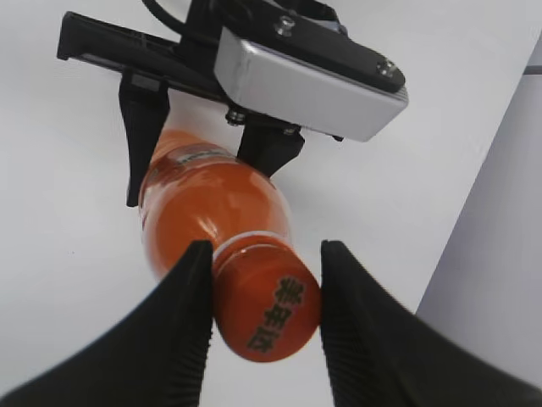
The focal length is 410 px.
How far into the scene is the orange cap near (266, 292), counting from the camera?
0.100 metres.
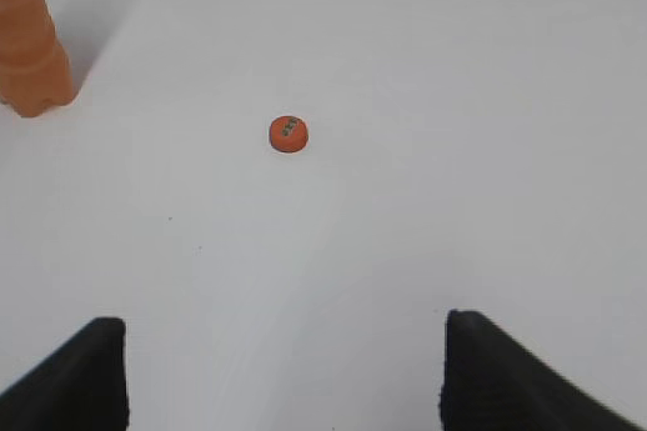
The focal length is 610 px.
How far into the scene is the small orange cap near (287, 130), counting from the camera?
0.451 metres.
